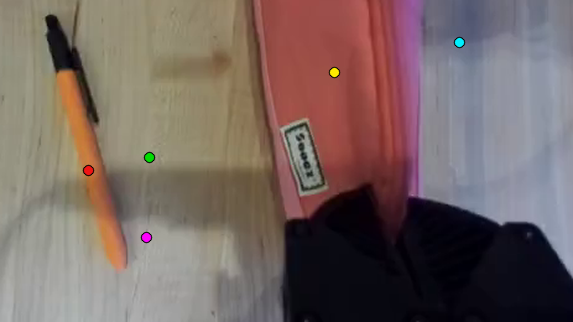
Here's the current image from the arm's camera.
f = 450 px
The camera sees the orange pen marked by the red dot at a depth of 24.3 cm.
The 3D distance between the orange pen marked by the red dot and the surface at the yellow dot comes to 14.4 cm.
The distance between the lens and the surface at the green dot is 25.4 cm.
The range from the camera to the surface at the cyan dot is 29.3 cm.
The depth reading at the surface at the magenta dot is 24.8 cm.
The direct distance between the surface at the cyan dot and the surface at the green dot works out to 20.6 cm.
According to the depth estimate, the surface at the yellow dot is 19.5 cm from the camera.
